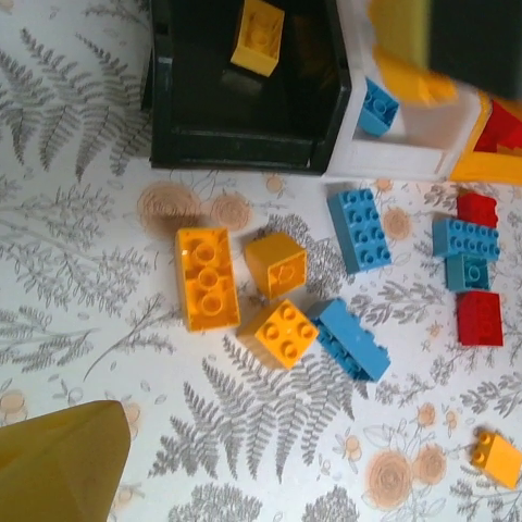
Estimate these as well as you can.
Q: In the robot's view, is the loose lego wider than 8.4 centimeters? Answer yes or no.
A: No
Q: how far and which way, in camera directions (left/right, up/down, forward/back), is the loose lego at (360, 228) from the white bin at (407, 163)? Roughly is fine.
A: Left by 4 centimeters / down by 5 centimeters / back by 1 centimeter
